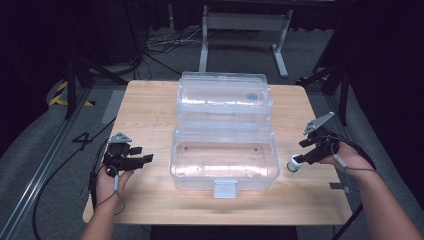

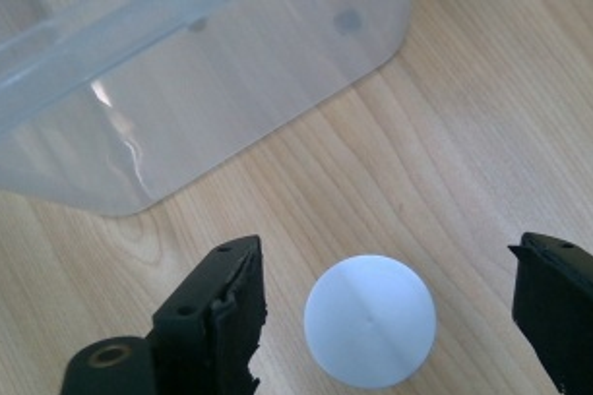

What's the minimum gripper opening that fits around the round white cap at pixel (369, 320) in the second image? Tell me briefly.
roughly 0.040 metres
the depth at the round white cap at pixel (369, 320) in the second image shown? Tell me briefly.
About 0.127 metres from the camera.
